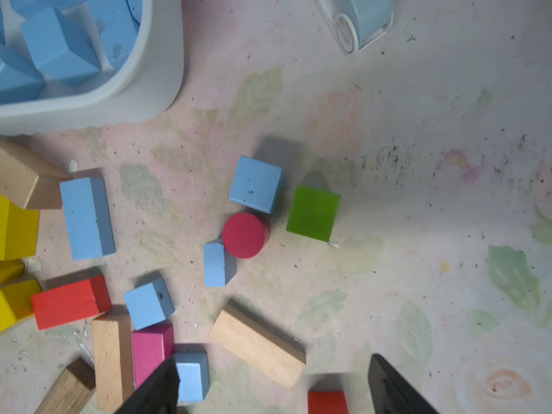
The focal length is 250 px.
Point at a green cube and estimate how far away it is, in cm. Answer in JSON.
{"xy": [313, 213], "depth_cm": 16.0}
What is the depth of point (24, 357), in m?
0.23
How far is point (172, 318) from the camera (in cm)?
21.0
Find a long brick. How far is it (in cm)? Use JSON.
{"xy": [87, 218], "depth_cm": 19.6}
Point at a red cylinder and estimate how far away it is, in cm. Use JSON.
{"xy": [244, 235], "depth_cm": 16.6}
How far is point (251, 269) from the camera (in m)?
0.20
